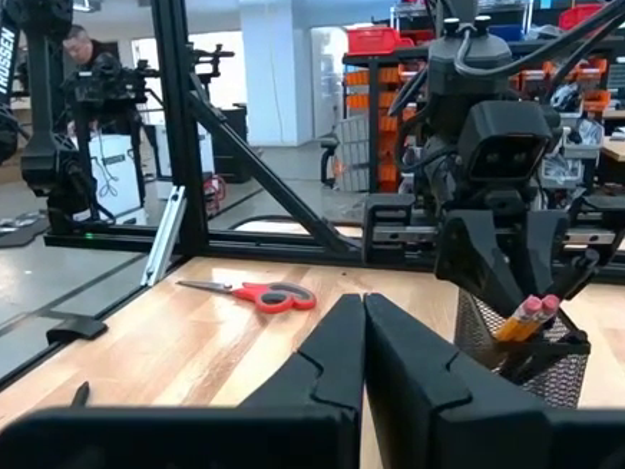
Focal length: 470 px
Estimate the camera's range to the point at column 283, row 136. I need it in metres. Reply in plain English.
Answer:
The point at column 283, row 136 is at a depth of 5.03 metres.
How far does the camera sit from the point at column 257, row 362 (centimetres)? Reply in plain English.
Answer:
The point at column 257, row 362 appears at a camera distance of 43 centimetres.
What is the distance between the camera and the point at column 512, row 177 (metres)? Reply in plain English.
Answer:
The camera is separated from the point at column 512, row 177 by 0.31 metres.
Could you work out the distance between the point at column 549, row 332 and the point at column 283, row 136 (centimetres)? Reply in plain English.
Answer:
From the point at column 549, row 332 to the point at column 283, row 136 it is 492 centimetres.
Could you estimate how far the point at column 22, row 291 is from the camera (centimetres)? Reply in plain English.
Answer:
Measured from the camera, the point at column 22, row 291 is 262 centimetres away.
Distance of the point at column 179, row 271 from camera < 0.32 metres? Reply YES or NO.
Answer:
NO
